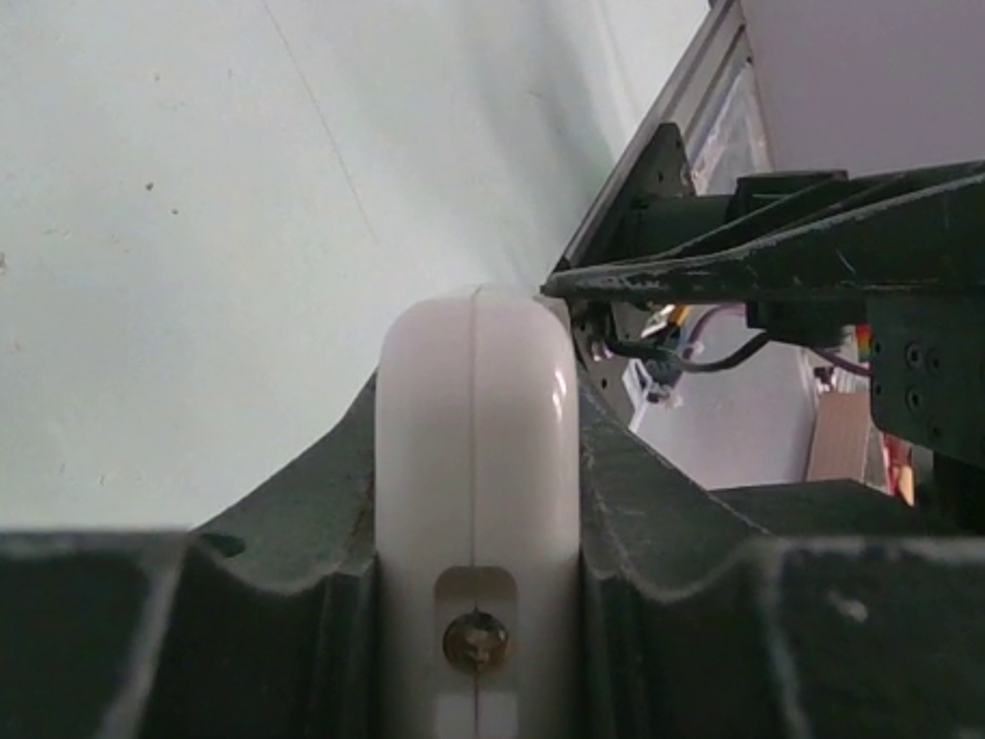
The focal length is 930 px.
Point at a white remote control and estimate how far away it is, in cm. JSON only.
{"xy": [478, 448], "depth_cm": 7.6}
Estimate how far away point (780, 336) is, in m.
0.482
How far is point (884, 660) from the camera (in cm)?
4.0
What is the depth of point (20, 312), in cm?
23.2
